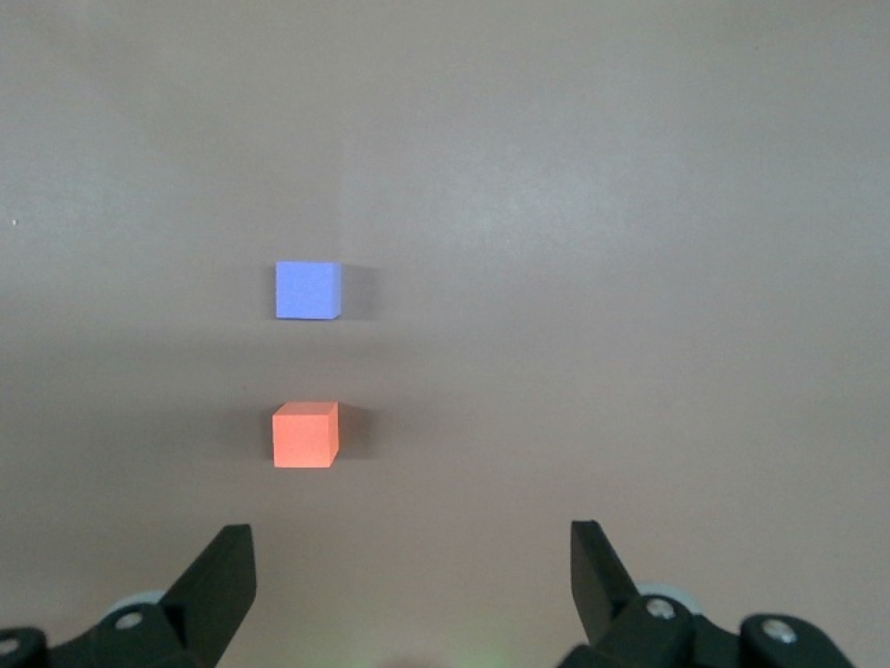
Operator: left/right + up/down from the gripper axis to the purple block
[inches] Answer in JSON. Use signs: + is right and up.
Robot: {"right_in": -5.3, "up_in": 2.4}
Operator: Measured only along the gripper's pointing direction, how far away from the fingertips is the purple block in inches? Answer in JSON.
Robot: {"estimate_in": 16.7}
